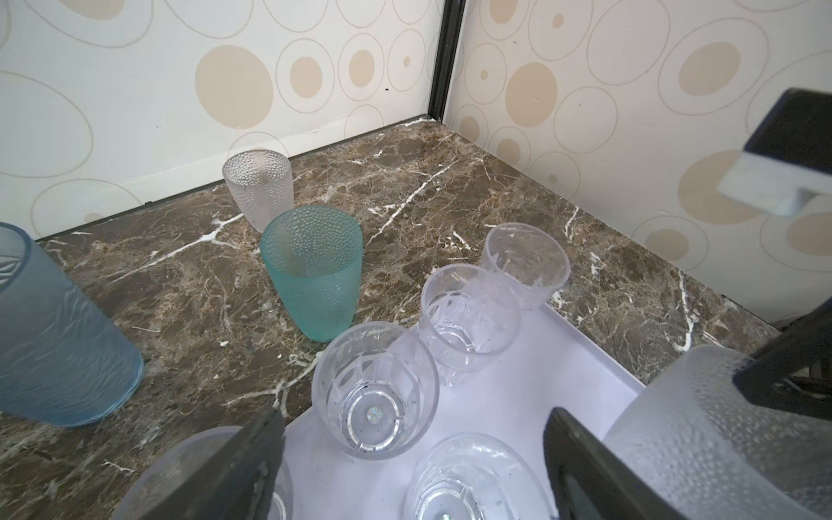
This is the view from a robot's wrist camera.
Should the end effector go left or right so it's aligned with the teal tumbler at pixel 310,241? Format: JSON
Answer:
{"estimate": "left"}
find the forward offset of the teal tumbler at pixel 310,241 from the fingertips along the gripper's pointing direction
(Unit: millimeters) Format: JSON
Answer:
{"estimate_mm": 188}
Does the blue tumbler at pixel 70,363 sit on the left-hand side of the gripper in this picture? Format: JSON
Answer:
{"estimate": true}
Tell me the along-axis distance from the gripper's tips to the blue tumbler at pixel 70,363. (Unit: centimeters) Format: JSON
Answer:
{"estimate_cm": 9}
